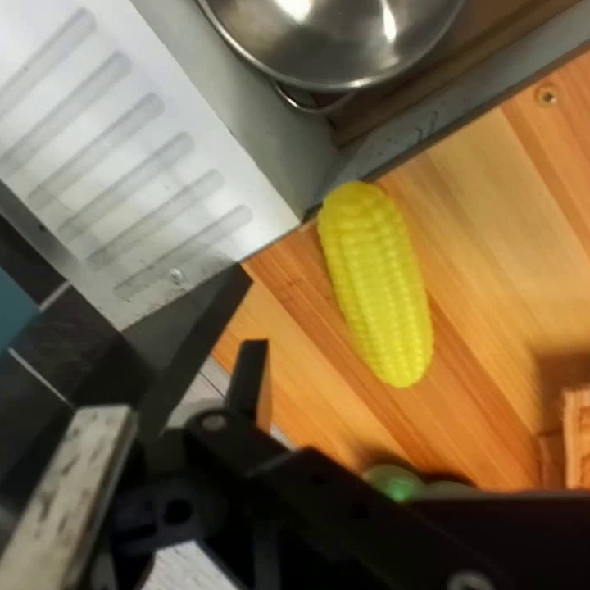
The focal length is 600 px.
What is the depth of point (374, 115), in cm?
29.5
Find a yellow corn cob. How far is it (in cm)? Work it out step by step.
Pixel: (377, 283)
Endpoints: (334, 296), (422, 274)
Size in the image = sqrt((422 - 334)^2 + (296 - 274)^2) = 91 px
Physical size ≈ 3.5 cm
Distance from the camera = focal length * physical size / size in the image = 600 * 3.5 / 91 = 23.1 cm
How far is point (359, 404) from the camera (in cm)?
29.0
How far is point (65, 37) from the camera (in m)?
0.223
